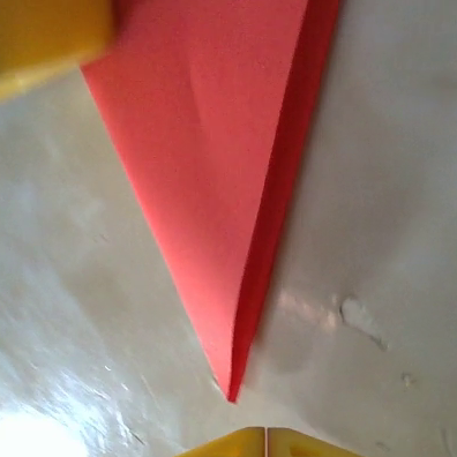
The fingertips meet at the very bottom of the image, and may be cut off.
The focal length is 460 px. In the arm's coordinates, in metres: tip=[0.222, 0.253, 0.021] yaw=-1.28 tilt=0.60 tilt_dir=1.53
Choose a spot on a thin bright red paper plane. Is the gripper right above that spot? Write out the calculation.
Thin bright red paper plane: at (207, 88)
Where the gripper would land: (298, 419)
Offset right in the image ≈ -0.020 m
Offset up in the image ≈ 0.072 m
Image right, in the arm's axes = (cos(yaw), sin(yaw)) = (cos(-1.28), sin(-1.28)) = (0.287, -0.958)
Image up, in the arm's axes = (-sin(yaw), cos(yaw)) = (0.958, 0.287)
Move = offset right · image right + offset up · image up = -0.020 · (0.287, -0.958) + 0.072 · (0.958, 0.287) = (0.063, 0.040) m
Target = tip + move = (0.222, 0.253) + (0.063, 0.040) = (0.285, 0.293) m
Length of the move = √(0.063² + 0.040²) = 0.075 m
Lined up (within 0.02 m)? 0.075 ≥ 0.02, so no
